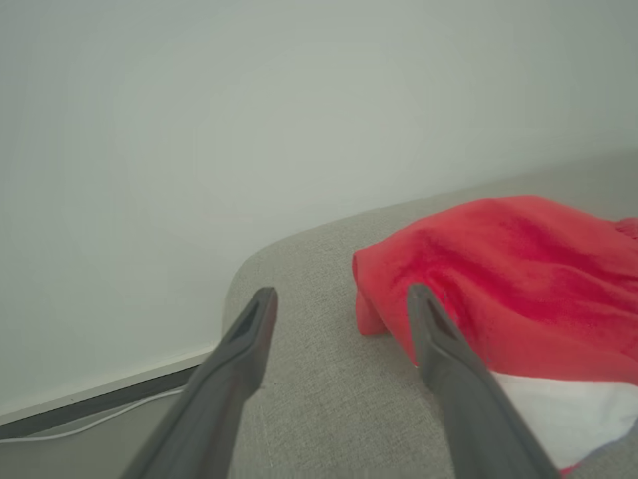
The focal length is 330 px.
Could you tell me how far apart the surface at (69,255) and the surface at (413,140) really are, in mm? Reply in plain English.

Taking depth into account, the surface at (69,255) and the surface at (413,140) are 569 millimeters apart.

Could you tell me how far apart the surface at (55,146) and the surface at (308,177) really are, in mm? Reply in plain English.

Taking depth into account, the surface at (55,146) and the surface at (308,177) are 335 millimeters apart.

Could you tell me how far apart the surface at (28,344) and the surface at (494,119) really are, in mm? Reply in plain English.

Taking depth into account, the surface at (28,344) and the surface at (494,119) are 894 millimeters apart.

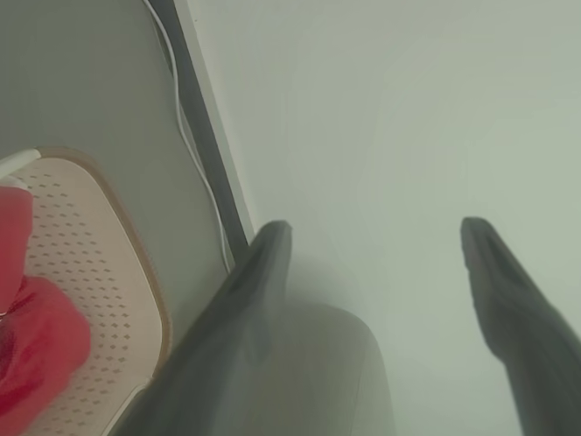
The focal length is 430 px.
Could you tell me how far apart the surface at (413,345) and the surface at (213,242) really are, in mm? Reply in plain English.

Taking depth into account, the surface at (413,345) and the surface at (213,242) are 517 millimeters apart.

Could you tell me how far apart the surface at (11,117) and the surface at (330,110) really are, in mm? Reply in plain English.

Taking depth into account, the surface at (11,117) and the surface at (330,110) are 442 millimeters apart.

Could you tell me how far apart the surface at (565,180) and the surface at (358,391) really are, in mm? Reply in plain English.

Taking depth into account, the surface at (565,180) and the surface at (358,391) are 503 millimeters apart.

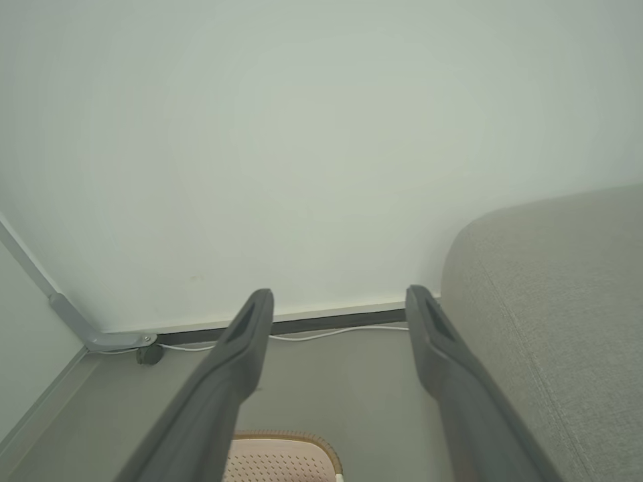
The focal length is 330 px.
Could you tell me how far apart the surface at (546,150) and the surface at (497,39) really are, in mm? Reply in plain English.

Taking depth into account, the surface at (546,150) and the surface at (497,39) are 211 millimeters apart.

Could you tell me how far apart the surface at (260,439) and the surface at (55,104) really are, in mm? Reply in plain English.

Taking depth into account, the surface at (260,439) and the surface at (55,104) are 709 millimeters apart.

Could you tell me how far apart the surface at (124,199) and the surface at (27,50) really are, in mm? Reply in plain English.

Taking depth into account, the surface at (124,199) and the surface at (27,50) are 297 millimeters apart.

